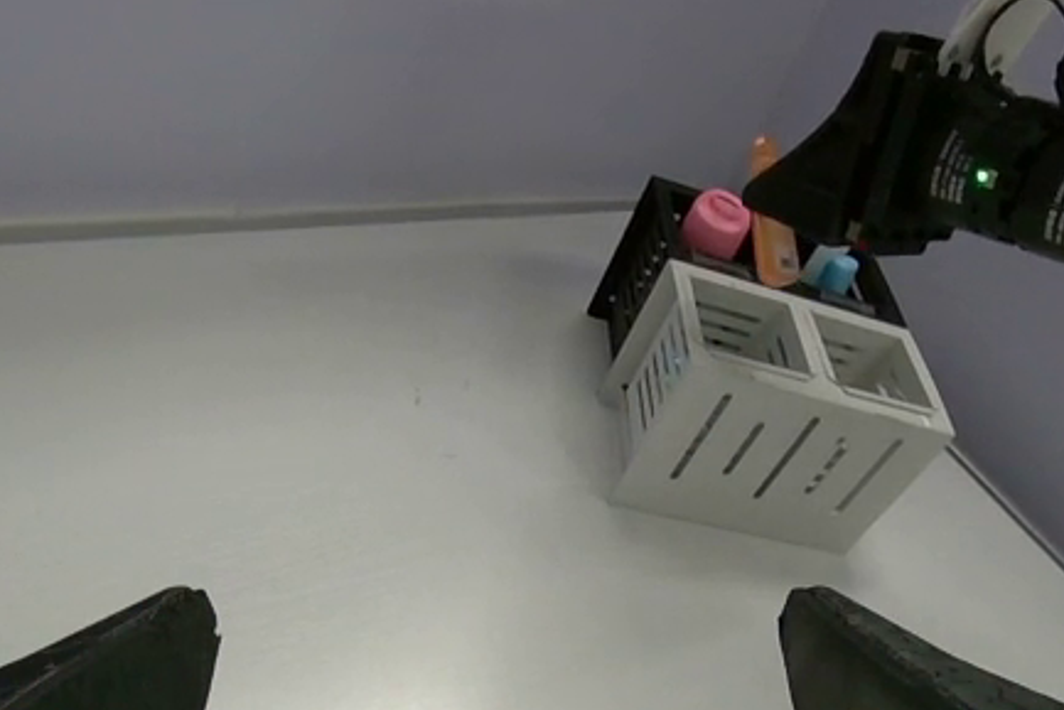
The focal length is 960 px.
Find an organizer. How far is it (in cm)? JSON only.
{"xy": [785, 413], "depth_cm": 59.2}
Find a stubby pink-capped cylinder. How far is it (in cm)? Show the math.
Location: (713, 229)
Opposite edges: (699, 251), (735, 197)
Apparent size = √((735 − 699)² + (251 − 197)²) = 65 px
Real size ≈ 4.4 cm
Depth = focal length × real size ÷ apparent size = 960 × 4.4 ÷ 65 = 65.0 cm
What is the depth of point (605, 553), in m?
0.615
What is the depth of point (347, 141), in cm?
75.4
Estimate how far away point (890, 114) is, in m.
0.444
